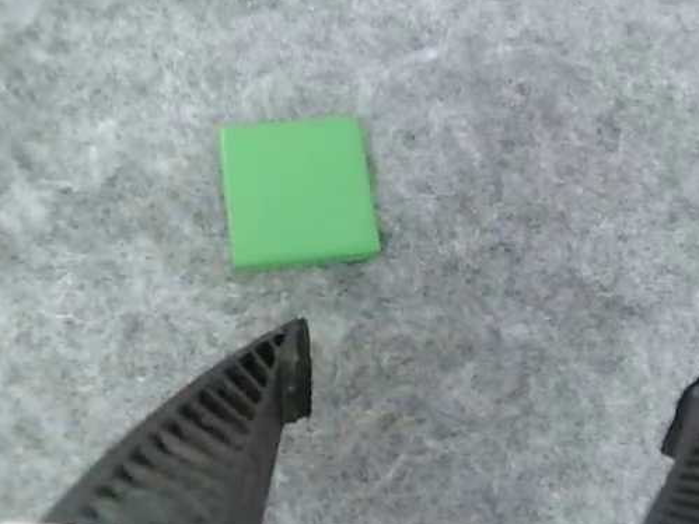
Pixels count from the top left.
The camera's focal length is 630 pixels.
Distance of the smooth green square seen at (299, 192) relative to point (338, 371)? 45 mm.
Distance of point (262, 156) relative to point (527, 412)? 92 mm.
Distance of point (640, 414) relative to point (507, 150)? 77 mm.
